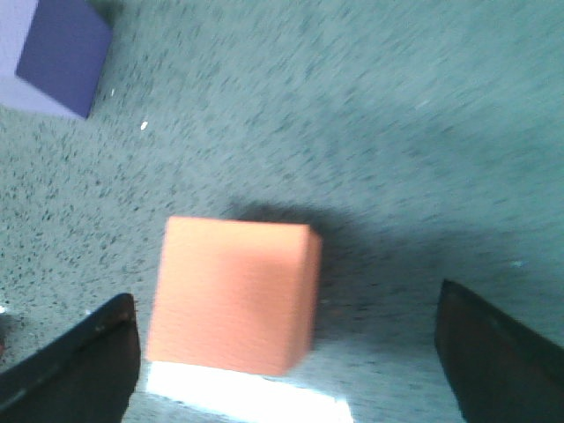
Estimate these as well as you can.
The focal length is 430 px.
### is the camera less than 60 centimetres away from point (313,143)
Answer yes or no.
yes

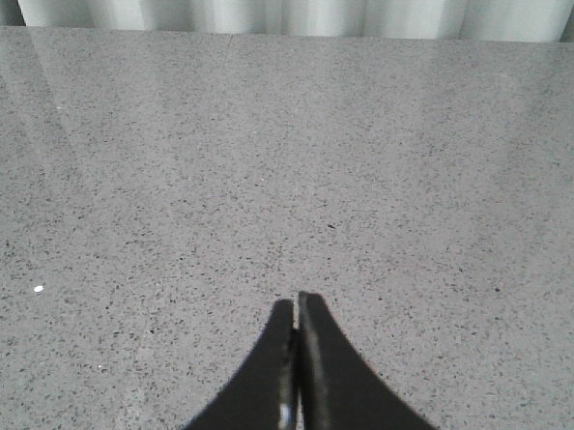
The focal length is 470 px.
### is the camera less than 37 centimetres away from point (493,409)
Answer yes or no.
yes

